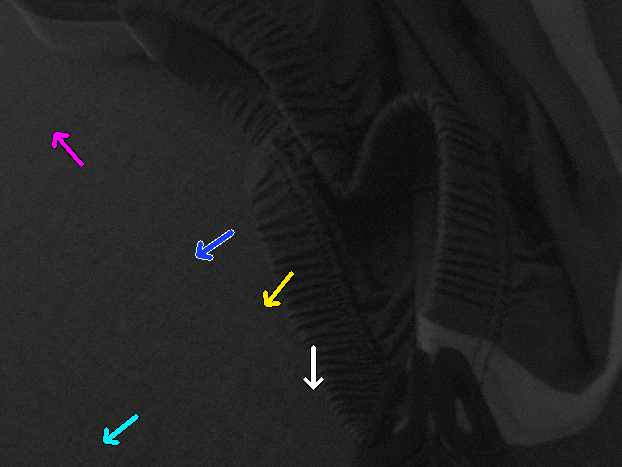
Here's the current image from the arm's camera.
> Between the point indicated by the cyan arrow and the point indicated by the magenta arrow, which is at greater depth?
The point indicated by the magenta arrow
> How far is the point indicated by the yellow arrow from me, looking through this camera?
15.5 cm
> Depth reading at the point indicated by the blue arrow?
17.1 cm
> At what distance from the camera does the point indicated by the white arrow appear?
13.8 cm
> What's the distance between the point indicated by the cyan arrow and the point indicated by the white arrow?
5.5 cm
